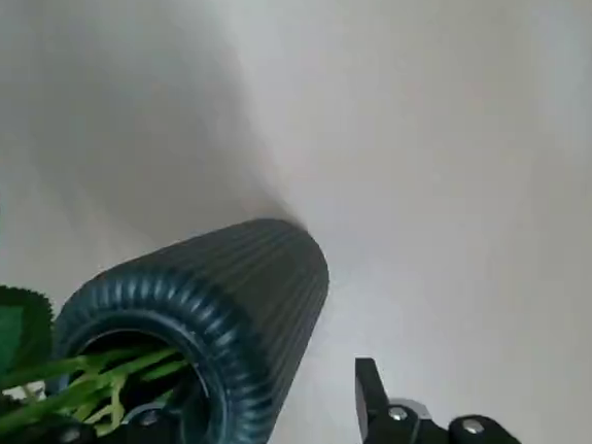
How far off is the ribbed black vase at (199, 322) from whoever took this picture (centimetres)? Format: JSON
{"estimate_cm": 13.1}
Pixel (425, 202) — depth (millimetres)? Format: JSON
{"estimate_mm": 353}
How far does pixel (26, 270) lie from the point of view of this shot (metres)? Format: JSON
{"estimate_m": 0.333}
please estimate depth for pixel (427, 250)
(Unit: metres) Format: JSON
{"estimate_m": 0.355}
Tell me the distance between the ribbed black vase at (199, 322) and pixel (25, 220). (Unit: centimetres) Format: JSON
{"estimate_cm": 27.8}
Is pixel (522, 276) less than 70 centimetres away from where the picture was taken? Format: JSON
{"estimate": true}
